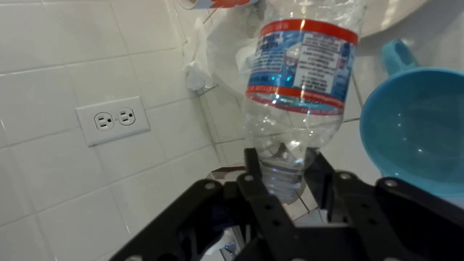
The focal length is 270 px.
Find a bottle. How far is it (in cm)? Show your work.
Location: (301, 69)
Edge pixels: (247, 85), (344, 105)
Size in the image = sqrt((344 - 247)**2 + (105 - 85)**2) = 99 px
True size ~ 5.5 cm
Distance from the camera = focal length * true size / size in the image = 270 * 5.5 / 99 = 15.0 cm
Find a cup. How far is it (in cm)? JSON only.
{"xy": [413, 127], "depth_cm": 23.6}
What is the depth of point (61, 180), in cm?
42.8
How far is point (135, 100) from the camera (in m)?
0.505
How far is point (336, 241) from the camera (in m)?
0.088
